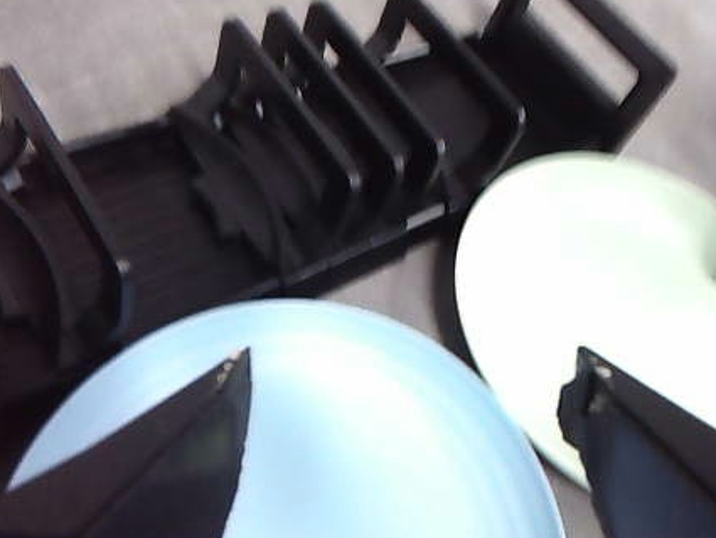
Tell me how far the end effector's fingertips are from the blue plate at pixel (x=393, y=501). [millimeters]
212

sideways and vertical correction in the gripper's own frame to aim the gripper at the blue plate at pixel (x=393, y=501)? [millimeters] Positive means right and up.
(-9, -149)

